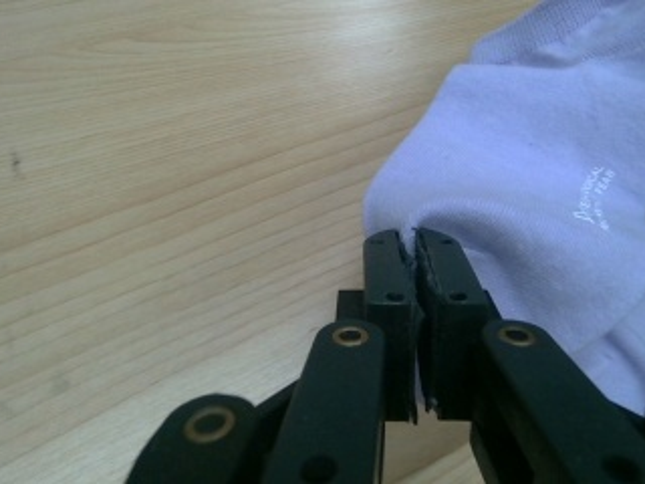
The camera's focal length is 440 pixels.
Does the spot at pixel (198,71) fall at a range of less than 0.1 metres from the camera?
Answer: no
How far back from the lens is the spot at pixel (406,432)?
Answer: about 151 millimetres
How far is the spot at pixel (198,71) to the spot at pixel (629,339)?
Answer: about 235 millimetres
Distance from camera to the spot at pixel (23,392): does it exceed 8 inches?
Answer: no
